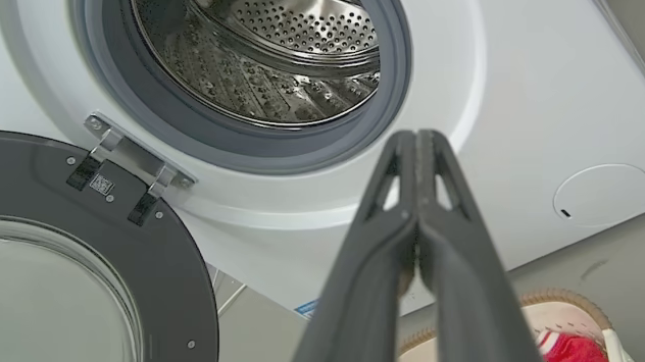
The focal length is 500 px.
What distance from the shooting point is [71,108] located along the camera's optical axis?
2.045ft

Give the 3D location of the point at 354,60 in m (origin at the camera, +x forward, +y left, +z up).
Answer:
(0.896, -0.055, 0.217)

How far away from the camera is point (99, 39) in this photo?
54.7cm

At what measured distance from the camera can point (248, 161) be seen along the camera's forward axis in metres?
0.645

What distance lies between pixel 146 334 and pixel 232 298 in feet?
2.587

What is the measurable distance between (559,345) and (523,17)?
333 millimetres

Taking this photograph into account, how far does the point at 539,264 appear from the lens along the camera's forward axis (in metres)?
0.680

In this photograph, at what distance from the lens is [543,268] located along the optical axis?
67.2 centimetres

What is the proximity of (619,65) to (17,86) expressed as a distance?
2.044 ft

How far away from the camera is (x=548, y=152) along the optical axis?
1.708ft

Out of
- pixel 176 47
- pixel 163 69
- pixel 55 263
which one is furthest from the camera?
pixel 176 47

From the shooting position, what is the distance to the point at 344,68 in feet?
2.930

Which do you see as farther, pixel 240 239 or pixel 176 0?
pixel 176 0

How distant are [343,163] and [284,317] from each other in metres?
0.617

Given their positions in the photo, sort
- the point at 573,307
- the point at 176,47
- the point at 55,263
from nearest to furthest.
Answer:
the point at 573,307 → the point at 55,263 → the point at 176,47

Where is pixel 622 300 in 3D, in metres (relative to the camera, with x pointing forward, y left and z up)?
(0.574, -0.356, -0.146)

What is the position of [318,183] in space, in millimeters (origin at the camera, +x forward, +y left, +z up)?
(642, 4, -2)

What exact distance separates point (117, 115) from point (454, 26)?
39.9cm

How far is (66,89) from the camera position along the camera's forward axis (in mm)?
605

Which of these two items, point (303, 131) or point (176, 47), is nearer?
point (303, 131)

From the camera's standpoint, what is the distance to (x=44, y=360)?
21.83 inches

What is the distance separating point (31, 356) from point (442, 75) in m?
0.482
